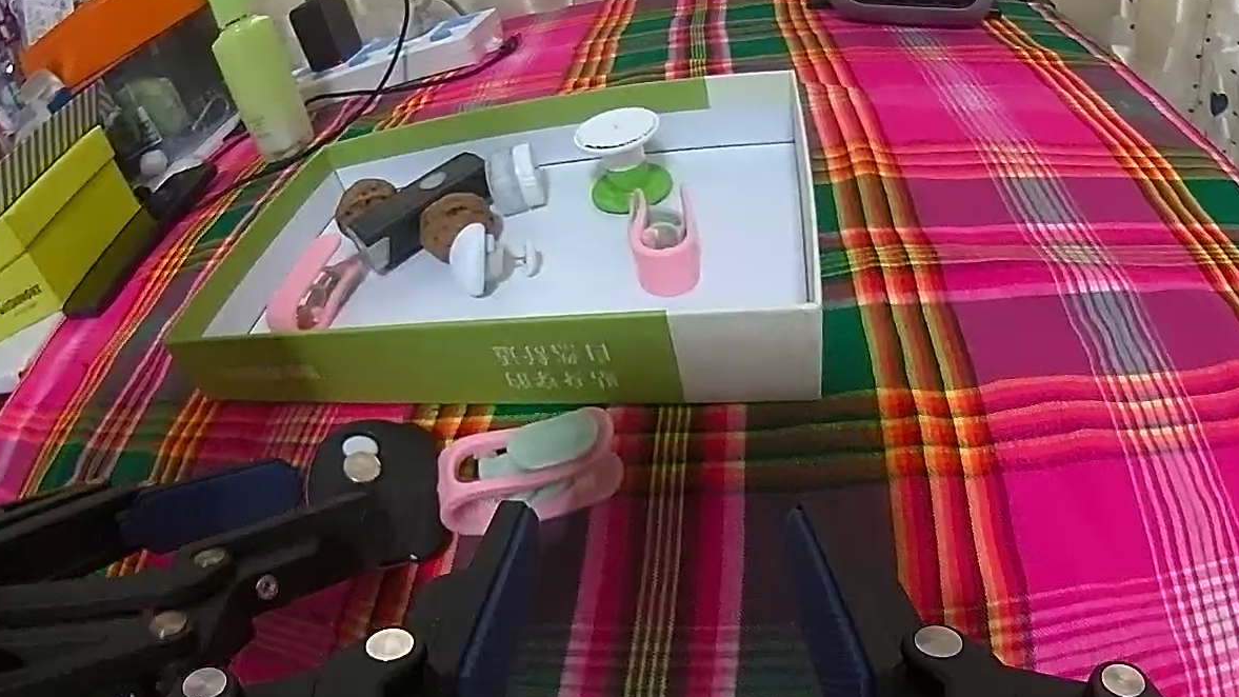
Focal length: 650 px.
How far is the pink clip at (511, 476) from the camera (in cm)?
16.3
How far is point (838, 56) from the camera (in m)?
0.34
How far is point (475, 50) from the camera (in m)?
0.45
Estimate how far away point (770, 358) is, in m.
0.16
